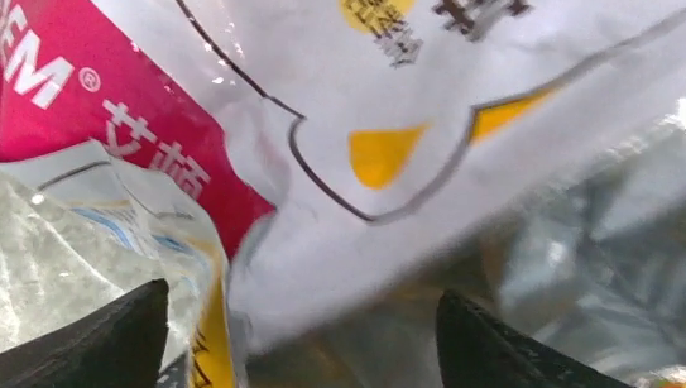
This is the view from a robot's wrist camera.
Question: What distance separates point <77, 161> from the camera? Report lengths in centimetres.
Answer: 18.9 centimetres

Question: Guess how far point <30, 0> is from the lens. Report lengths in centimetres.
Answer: 18.2 centimetres

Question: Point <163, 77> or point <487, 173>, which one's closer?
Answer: point <487, 173>

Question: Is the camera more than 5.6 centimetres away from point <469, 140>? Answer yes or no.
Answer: yes

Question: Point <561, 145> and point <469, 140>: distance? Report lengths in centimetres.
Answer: 2.1 centimetres

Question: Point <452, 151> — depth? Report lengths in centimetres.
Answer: 12.8 centimetres

